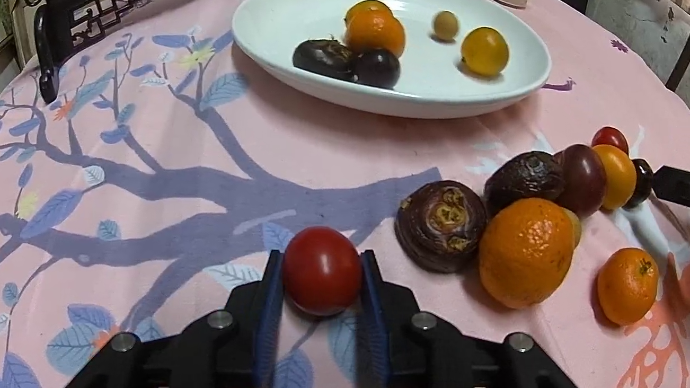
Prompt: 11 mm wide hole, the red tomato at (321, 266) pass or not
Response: No

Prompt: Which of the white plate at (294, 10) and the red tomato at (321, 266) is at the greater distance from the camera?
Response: The white plate

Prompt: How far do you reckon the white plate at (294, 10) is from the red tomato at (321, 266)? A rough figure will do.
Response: 26 cm

